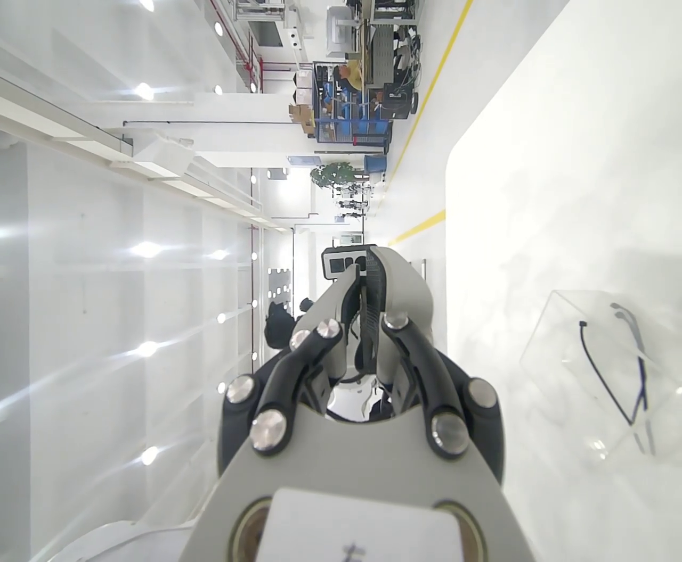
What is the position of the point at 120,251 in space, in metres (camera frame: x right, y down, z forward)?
(-3.964, -0.179, 3.906)

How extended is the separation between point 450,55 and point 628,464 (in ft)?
9.577

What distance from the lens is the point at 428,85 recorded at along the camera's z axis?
108.58 inches

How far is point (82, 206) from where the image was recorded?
352.9 cm

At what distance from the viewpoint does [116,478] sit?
341.7 cm

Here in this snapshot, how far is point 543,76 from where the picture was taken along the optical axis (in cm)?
27.3

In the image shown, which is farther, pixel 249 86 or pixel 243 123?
pixel 249 86

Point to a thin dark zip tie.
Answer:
[602, 373]

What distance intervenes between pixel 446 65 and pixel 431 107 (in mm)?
436

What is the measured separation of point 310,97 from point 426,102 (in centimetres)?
283.2

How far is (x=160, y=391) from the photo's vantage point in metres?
4.191

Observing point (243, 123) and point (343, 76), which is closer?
point (343, 76)

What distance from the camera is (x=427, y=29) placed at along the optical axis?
2800 millimetres

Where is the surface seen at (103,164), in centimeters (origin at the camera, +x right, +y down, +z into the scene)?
(-421.2, -161.3, 387.0)

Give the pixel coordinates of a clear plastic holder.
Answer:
[559,330]

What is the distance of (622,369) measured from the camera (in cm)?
18.5

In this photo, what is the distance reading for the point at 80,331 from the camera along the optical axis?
129.31 inches

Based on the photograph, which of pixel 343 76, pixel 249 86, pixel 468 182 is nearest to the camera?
pixel 468 182

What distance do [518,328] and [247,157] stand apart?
613.4cm
